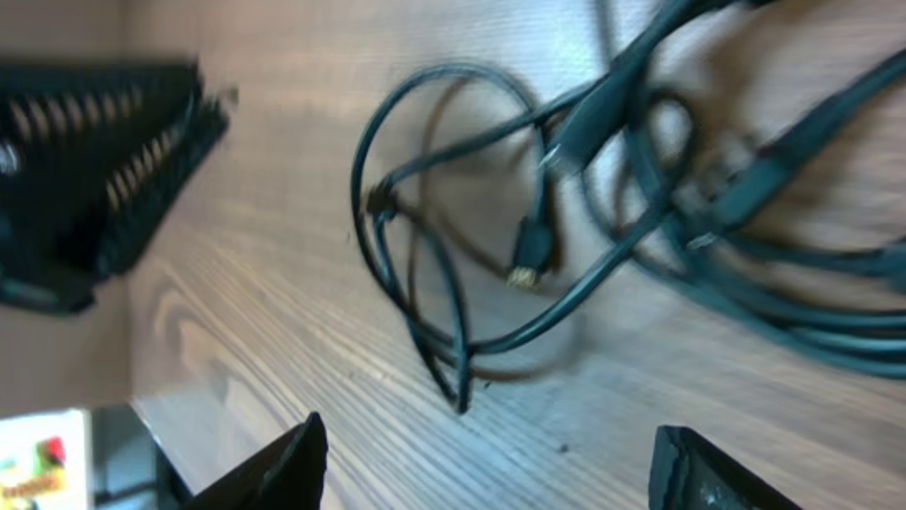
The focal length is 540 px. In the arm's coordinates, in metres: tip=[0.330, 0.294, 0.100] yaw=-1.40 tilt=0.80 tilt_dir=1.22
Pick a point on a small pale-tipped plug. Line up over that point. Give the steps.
Small pale-tipped plug: pixel (530, 261)
Going straight down, the gripper lands at: (720, 345)
Gap right in the picture ≈ -0.076 m
Gap up in the picture ≈ 0.024 m
Picture right, in the arm's axes = (cos(yaw), sin(yaw)) = (cos(-1.40), sin(-1.40)) = (0.170, -0.985)
Picture up, in the arm's axes = (-sin(yaw), cos(yaw)) = (0.985, 0.170)
Move = gap right · picture right + gap up · picture up = -0.076 · (0.170, -0.985) + 0.024 · (0.985, 0.170) = (0.011, 0.079) m
Target = tip + move = (0.330, 0.294) + (0.011, 0.079) = (0.341, 0.373) m
Distance to move = √(0.011² + 0.079²) = 0.080 m
Lined up already (within 0.02 m)? 0.080 ≥ 0.02, so no
